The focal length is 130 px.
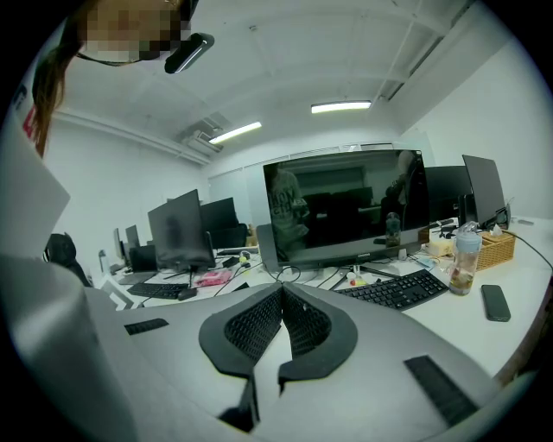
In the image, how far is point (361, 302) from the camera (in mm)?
66

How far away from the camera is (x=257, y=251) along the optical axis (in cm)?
104.8

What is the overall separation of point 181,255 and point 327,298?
81.0 cm

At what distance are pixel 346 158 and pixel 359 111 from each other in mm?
3680

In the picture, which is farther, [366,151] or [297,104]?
[297,104]

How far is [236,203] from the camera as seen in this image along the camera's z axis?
3301 millimetres

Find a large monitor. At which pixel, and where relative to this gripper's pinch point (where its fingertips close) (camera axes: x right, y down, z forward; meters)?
[345,207], offset (0.212, -0.093, 0.294)

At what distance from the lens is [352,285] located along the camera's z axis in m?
0.397

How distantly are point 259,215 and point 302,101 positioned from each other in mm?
3030

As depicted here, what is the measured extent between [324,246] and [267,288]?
14.55 inches

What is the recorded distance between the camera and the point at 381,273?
397mm

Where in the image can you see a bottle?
(464, 259)

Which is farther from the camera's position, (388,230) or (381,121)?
(381,121)

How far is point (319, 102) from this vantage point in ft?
8.287

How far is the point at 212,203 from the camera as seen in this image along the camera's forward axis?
0.958 metres

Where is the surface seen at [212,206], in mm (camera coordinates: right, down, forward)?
(-552, -105, 963)

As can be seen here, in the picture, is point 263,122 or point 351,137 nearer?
point 351,137

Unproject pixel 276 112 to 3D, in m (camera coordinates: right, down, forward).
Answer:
(-0.138, -2.774, 2.804)

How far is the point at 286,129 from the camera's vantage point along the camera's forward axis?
2.841 m
